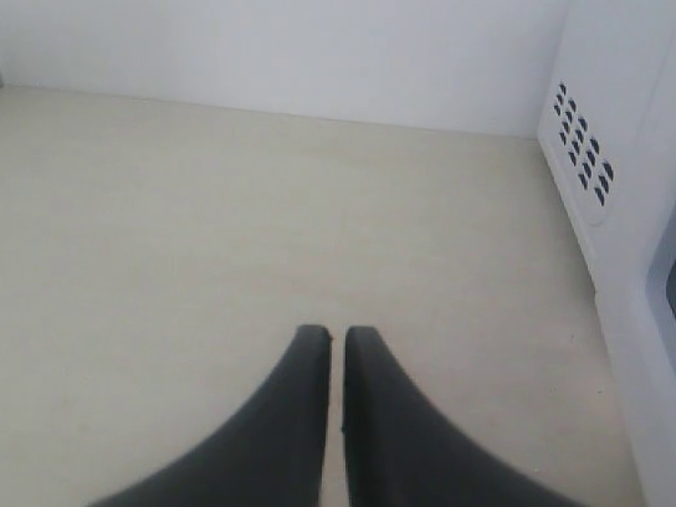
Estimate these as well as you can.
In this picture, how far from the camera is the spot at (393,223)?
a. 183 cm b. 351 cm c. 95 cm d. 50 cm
d
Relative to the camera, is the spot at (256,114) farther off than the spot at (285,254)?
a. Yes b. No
a
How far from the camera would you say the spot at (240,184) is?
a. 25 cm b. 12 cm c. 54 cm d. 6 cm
c
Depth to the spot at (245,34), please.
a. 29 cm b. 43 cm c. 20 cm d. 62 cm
d
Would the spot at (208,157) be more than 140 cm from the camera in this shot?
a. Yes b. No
b
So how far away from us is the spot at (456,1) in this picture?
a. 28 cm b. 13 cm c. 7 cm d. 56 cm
d
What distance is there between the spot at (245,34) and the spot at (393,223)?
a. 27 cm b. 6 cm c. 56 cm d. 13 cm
a
